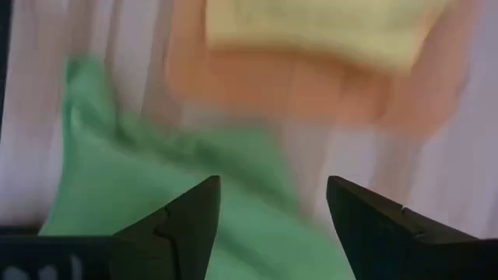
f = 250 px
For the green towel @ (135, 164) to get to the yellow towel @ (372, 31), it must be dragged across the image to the right.
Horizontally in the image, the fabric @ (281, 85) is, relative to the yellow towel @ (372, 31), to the left.
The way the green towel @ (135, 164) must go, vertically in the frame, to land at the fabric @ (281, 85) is up.
